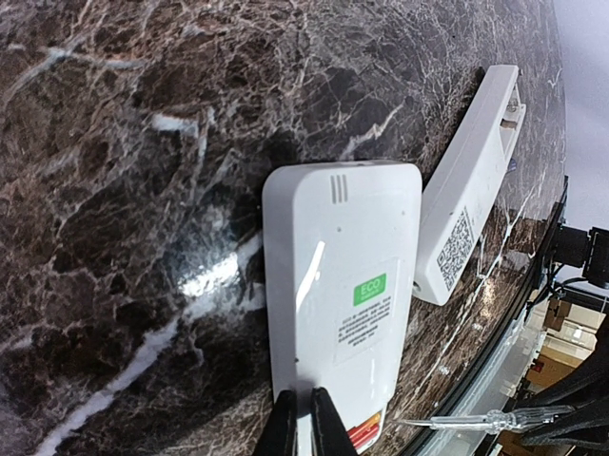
Seen from the camera, point (554, 275) lies at a depth of 42.5 centimetres.
The estimated depth of point (268, 372) from the camera is 10.2 centimetres.
As the crow flies, point (397, 145) to point (268, 372) is 9.5 centimetres.
Depth-wise, of point (397, 145) and point (545, 204), the nearer is point (397, 145).
The depth at point (355, 314) is 9.5 centimetres.
Out of point (455, 253) and point (145, 297), closest to the camera is point (145, 297).
